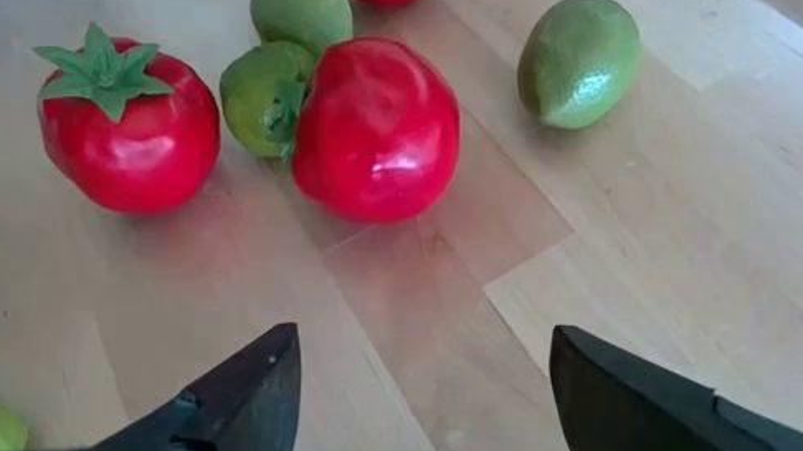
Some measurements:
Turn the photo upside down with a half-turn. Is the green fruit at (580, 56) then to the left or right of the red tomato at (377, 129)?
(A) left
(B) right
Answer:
(A)
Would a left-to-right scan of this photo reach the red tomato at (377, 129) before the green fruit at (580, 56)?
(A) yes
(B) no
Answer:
(A)
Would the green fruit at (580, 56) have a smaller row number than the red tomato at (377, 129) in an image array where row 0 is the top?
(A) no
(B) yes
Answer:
(B)
